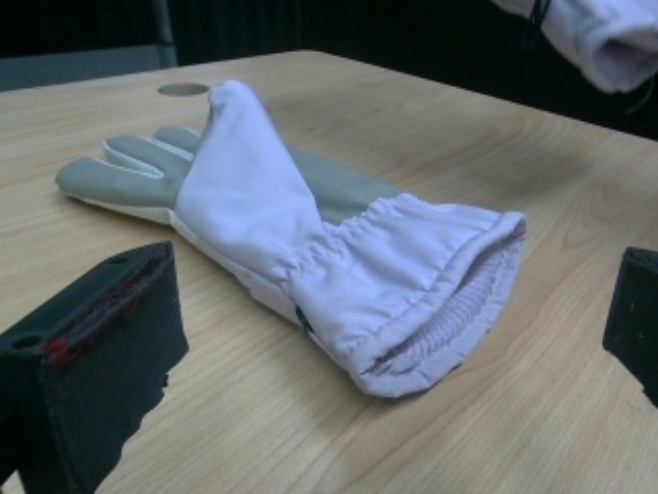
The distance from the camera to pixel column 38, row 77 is 1163 mm.
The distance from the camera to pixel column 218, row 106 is 239 mm.
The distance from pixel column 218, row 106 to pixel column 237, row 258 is 99 mm.
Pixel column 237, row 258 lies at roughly 184 mm from the camera.
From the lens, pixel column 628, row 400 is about 155 mm away.
